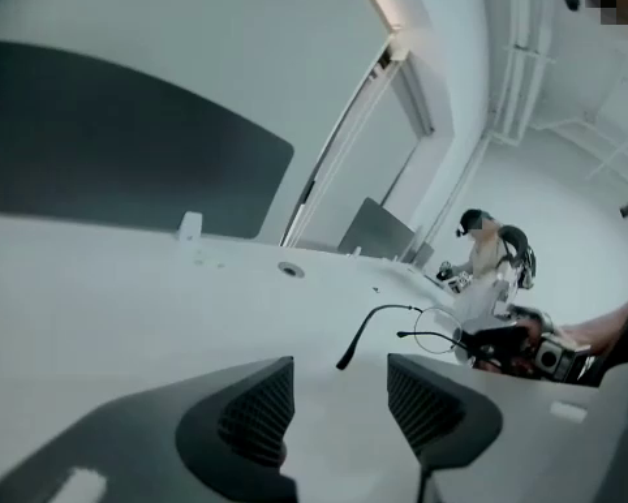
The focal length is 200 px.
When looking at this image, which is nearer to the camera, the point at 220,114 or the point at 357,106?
the point at 220,114

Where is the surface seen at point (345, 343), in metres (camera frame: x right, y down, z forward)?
(0.049, 0.151, 0.300)

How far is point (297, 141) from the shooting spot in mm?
610

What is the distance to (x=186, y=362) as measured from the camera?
166 mm

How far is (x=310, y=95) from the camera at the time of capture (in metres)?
0.54

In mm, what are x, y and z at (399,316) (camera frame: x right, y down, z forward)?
(231, 178, 490)

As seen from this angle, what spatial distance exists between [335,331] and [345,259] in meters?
0.45

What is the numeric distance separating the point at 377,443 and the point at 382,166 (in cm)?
125.4

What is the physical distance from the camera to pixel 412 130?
1.09 meters

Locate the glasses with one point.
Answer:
(433, 325)

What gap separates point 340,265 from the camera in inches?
26.13

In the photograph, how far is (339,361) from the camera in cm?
25.7

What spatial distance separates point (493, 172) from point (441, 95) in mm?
1527

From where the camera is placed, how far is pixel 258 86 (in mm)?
433

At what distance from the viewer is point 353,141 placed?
81.2cm

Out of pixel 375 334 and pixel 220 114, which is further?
pixel 375 334

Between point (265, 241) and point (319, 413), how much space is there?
649 millimetres

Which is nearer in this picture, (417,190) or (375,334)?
(375,334)
